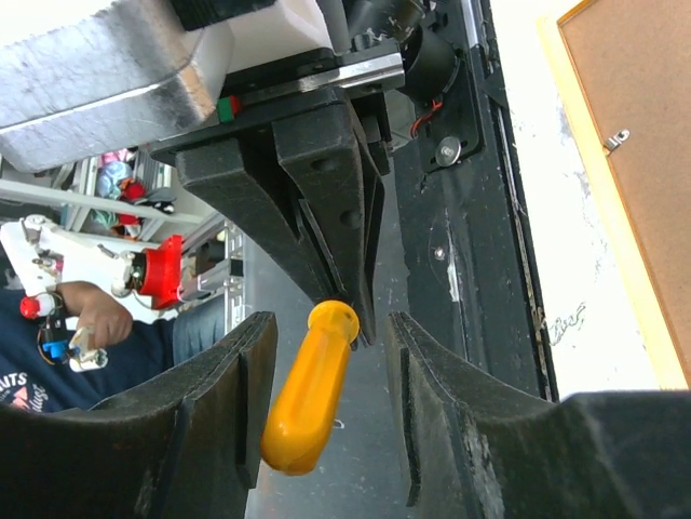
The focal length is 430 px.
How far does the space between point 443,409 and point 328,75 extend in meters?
0.094

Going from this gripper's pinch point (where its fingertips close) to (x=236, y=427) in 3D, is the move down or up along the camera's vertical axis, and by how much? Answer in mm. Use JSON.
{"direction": "down", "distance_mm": 19}

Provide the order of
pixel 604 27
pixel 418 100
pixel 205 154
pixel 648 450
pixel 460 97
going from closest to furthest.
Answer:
1. pixel 648 450
2. pixel 205 154
3. pixel 604 27
4. pixel 460 97
5. pixel 418 100

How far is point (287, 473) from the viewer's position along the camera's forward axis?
0.099m

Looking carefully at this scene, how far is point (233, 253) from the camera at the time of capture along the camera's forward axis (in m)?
0.781

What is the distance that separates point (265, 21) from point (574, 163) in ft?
0.983

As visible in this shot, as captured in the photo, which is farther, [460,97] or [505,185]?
[460,97]

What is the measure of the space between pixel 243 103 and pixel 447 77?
348mm

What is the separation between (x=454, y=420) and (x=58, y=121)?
7.8 cm

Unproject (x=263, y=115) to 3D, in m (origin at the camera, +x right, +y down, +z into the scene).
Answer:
(-0.023, -0.040, 0.116)

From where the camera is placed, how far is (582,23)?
333mm

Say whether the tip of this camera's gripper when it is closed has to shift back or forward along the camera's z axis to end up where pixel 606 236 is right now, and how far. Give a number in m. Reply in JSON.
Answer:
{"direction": "forward", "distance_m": 0.154}

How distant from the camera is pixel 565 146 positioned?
333 millimetres

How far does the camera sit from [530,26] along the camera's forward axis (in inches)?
14.52

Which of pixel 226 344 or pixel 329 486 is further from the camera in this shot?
pixel 329 486

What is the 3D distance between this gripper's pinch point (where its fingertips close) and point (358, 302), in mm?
31

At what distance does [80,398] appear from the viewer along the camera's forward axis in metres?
0.786

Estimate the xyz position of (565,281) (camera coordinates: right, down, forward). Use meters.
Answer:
(0.165, 0.015, 0.321)

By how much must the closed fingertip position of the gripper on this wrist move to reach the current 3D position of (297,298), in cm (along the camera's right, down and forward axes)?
(-6.7, 3.3, 45.7)

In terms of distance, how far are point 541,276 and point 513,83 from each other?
17.5 cm

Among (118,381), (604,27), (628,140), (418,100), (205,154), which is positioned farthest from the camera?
(118,381)

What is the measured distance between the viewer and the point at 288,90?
0.392ft

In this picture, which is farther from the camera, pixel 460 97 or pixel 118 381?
pixel 118 381

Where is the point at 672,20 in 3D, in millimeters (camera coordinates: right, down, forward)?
(220, -164, 286)

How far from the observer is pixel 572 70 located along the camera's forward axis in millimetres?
328

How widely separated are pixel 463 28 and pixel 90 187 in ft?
5.524

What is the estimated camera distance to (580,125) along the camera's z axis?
12.74 inches
